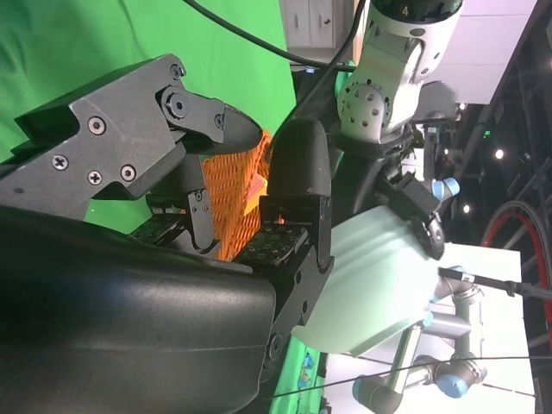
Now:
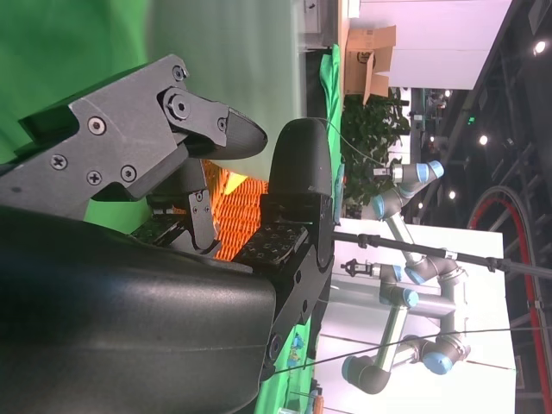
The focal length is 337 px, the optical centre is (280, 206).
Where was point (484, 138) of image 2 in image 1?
[500, 152]
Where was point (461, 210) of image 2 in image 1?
[476, 224]
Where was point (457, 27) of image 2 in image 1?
[473, 42]
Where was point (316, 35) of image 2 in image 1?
[331, 50]
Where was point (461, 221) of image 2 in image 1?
[476, 236]
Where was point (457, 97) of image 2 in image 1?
[472, 111]
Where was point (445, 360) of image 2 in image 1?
[460, 383]
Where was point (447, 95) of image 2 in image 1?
[461, 108]
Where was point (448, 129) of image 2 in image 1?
[463, 142]
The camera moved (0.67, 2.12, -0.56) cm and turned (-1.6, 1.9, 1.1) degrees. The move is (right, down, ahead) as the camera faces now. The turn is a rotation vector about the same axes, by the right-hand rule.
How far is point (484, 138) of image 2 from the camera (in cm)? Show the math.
Same point in image 1: (500, 152)
Lens distortion: small
Without the rotation = (500, 152) rotated by (1.6, -1.9, -1.1) degrees = (484, 139)
Shift in y = 139 - 138 = 1 px, too small to triangulate
Depth by eye ~ 525.6 cm
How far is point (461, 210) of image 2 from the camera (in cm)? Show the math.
Same point in image 1: (476, 224)
Lens distortion: small
Without the rotation = (476, 224) rotated by (1.6, -1.9, -1.1) degrees = (461, 211)
Shift in y = 211 - 210 = 1 px, too small to triangulate
Depth by eye ~ 540.8 cm
